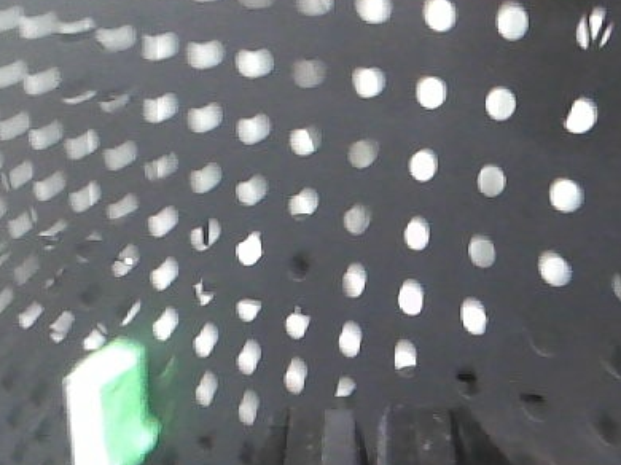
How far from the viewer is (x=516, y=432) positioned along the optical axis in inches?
6.99

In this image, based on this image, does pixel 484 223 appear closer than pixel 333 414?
No

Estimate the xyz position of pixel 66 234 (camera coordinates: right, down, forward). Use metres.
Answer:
(-0.077, 0.001, 0.257)

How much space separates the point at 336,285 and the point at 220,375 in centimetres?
5.4

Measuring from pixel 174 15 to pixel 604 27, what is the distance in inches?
4.35

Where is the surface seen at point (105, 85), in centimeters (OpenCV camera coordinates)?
(-5.7, -4.2, 23.1)

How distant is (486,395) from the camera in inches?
7.07

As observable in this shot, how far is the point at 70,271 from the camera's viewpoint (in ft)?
0.855

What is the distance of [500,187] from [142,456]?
159 millimetres

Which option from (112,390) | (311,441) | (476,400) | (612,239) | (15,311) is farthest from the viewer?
(15,311)

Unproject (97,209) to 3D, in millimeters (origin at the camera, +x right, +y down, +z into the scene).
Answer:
(-64, -7, 246)

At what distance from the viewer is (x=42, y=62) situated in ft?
0.806

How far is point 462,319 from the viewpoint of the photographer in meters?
0.178

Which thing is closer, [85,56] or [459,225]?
[459,225]

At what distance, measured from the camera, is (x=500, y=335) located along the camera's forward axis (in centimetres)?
17.4

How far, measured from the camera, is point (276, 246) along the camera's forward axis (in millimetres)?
206

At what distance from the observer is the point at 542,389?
0.171 metres

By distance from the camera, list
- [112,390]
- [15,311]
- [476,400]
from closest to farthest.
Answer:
[476,400] < [112,390] < [15,311]

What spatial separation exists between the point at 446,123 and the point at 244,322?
0.277ft

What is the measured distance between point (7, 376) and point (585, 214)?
22.7cm

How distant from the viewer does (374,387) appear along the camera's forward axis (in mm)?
198

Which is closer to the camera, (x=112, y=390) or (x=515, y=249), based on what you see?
(x=515, y=249)

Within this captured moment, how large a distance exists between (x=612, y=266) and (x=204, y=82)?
11.2cm
